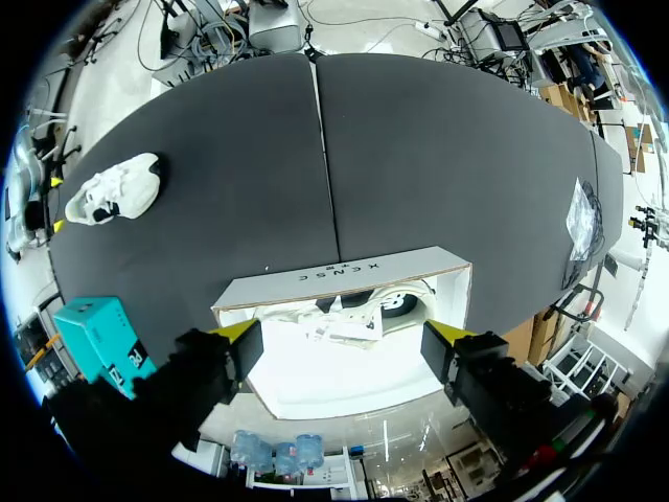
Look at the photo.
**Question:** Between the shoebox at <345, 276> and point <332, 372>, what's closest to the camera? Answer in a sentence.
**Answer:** Looking at the shoebox at <345, 276> and point <332, 372>, the camera sits closer to the shoebox at <345, 276>.

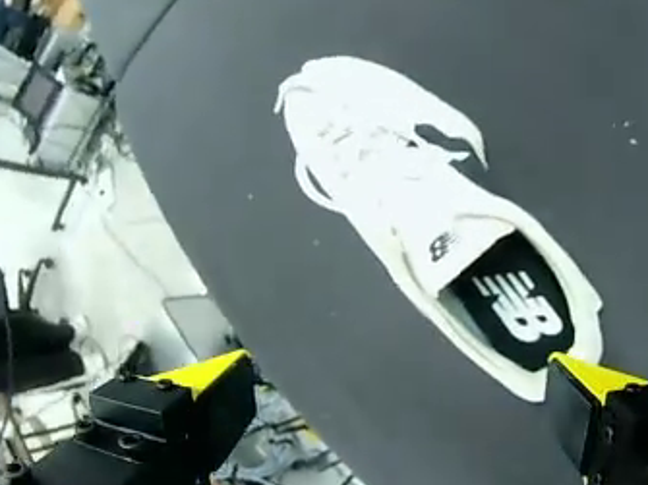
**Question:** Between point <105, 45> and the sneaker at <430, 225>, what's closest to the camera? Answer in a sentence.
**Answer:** Looking at point <105, 45> and the sneaker at <430, 225>, the camera sits closer to the sneaker at <430, 225>.

